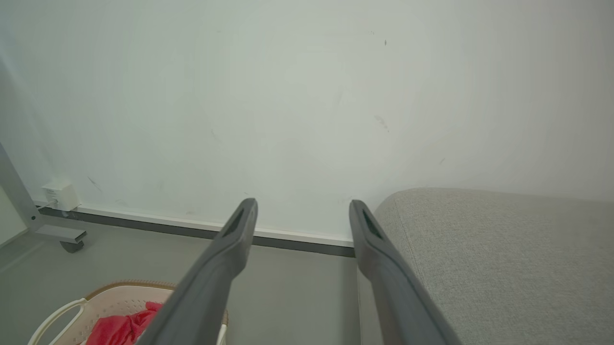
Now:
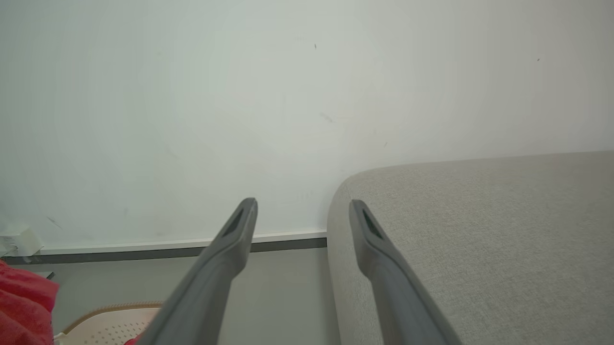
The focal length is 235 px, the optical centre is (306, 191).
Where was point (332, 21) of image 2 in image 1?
[412, 17]
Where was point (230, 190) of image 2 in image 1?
[266, 182]
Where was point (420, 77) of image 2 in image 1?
[500, 93]
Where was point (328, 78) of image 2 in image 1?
[394, 79]
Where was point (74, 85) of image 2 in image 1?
[132, 52]
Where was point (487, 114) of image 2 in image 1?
[568, 146]
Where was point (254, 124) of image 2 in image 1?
[304, 118]
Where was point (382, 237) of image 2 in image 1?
on the gripper
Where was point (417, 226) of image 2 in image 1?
[486, 272]
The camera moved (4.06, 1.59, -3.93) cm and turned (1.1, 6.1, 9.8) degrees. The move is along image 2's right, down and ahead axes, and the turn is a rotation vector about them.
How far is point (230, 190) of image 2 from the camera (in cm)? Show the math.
In image 1: (266, 182)
Lens distortion: small
Corrected for the turn = (266, 182) rotated by (-1.1, -6.1, -9.8) degrees = (239, 196)
Parallax in x = 239 - 230 = 9 px, too small to triangulate
Depth by eye ~ 70.0 cm
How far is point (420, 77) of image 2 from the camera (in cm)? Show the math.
In image 1: (500, 93)
Lens distortion: too large to triangulate
Depth by eye ~ 56.5 cm
